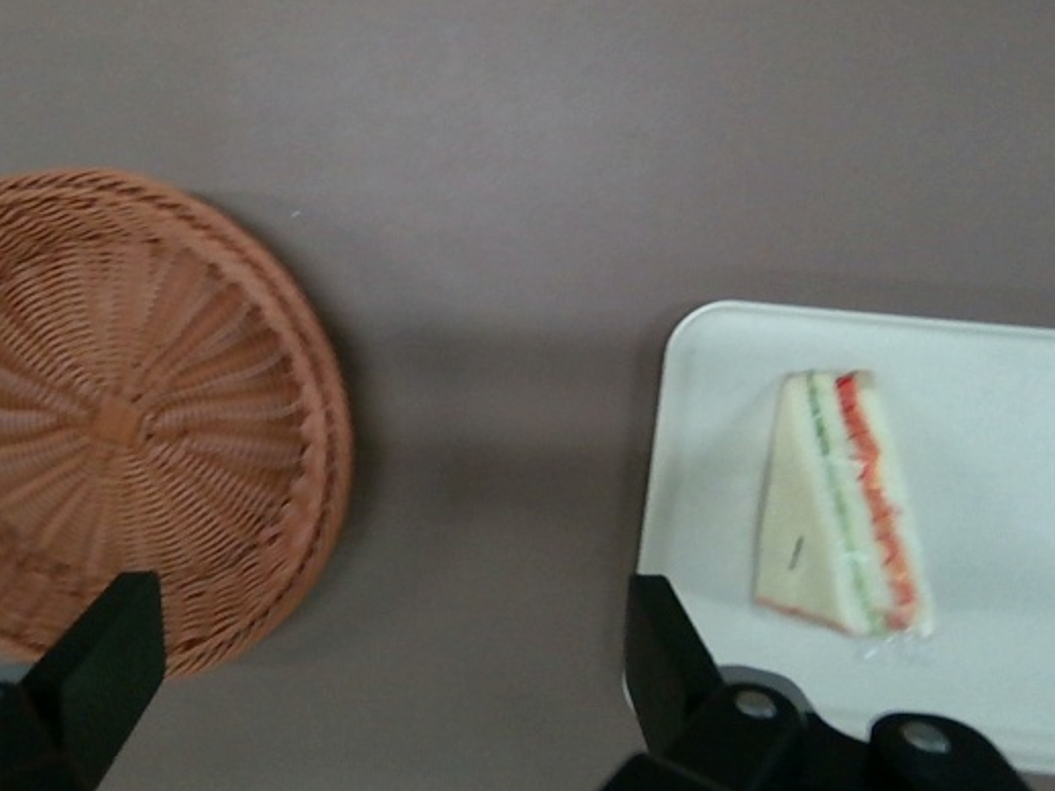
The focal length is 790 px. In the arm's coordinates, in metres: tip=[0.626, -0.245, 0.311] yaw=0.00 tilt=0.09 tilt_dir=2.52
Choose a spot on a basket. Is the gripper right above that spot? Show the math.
Basket: pixel (90, 412)
Spot straight below the gripper: (474, 360)
Offset right in the picture ~ -0.231 m
Offset up in the picture ~ -0.030 m
Picture right, in the arm's axes = (cos(yaw), sin(yaw)) = (cos(0.00), sin(0.00)) = (1.000, 0.000)
Picture up, in the arm's axes = (-sin(yaw), cos(yaw)) = (0.000, 1.000)
Move = offset right * picture right + offset up * picture up = -0.231 * (1.000, 0.000) + (-0.030) * (0.000, 1.000) = (-0.231, -0.030) m
New position = tip + move = (0.626, -0.245) + (-0.231, -0.030) = (0.395, -0.275) m
Distance to move = sqrt((-0.231)**2 + (-0.030)**2) = 0.233 m
Lined up (within 0.02 m)? 0.233 >= 0.02, so no
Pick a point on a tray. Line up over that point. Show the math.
Tray: pixel (1005, 445)
Spot straight below the gripper: (474, 360)
Offset right in the picture ~ 0.305 m
Offset up in the picture ~ -0.051 m
Picture right, in the arm's axes = (cos(yaw), sin(yaw)) = (cos(0.00), sin(0.00)) = (1.000, 0.000)
Picture up, in the arm's axes = (-sin(yaw), cos(yaw)) = (0.000, 1.000)
Move = offset right * picture right + offset up * picture up = 0.305 * (1.000, 0.000) + (-0.051) * (0.000, 1.000) = (0.305, -0.051) m
New position = tip + move = (0.626, -0.245) + (0.305, -0.051) = (0.931, -0.296) m
Distance to move = sqrt(0.305**2 + (-0.051)**2) = 0.309 m
Already lined up (within 0.02 m)? 0.309 >= 0.02, so no
